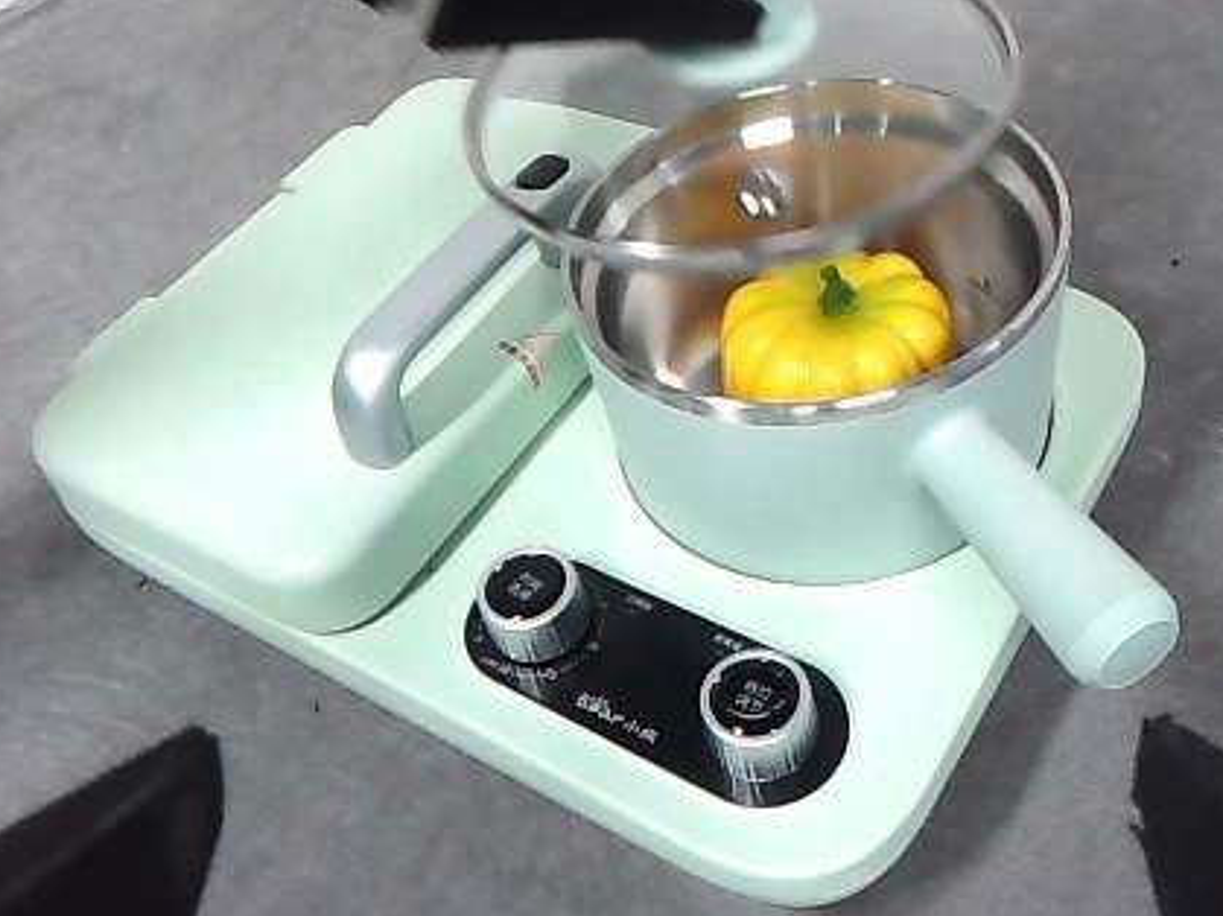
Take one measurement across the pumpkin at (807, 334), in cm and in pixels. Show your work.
Physical span ≈ 7.7 cm
Edge pixels: (718, 351), (950, 307)
Apparent span = √((950 − 718)² + (351 − 307)²) = 236 px
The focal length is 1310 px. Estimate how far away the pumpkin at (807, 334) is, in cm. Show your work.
Depth = focal length × physical span / apparent span = 1310 × 7.7 / 236 = 42.7 cm
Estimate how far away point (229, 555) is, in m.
0.432
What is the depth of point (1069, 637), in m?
0.327
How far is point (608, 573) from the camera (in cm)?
43.4
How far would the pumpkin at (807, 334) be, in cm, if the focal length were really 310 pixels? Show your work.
Depth = focal length × physical span / apparent span = 310 × 7.7 / 236 = 10.1 cm
